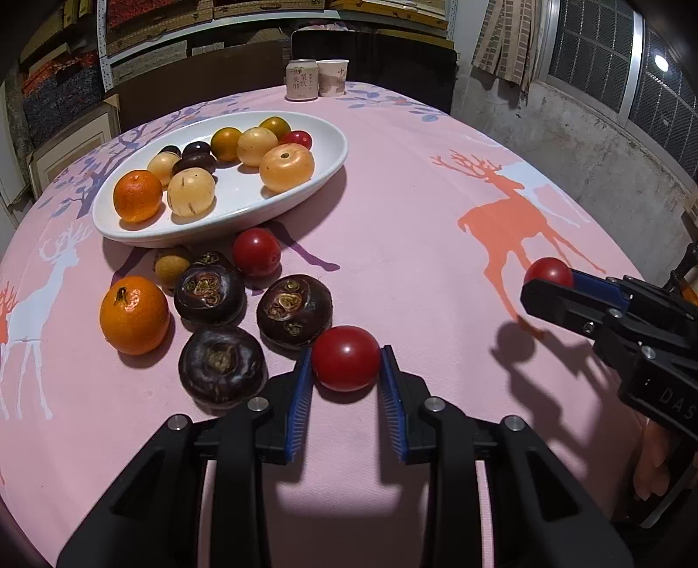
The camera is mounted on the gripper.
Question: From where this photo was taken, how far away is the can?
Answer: 15.2 inches

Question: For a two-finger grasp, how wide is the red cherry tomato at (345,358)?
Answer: 1.2 inches

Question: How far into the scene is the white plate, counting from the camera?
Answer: 5.1 inches

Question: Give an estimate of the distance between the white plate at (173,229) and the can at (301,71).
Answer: 18.0 inches

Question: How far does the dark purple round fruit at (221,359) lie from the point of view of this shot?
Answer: 4.3 inches

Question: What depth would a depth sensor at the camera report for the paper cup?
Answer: 16.2 inches

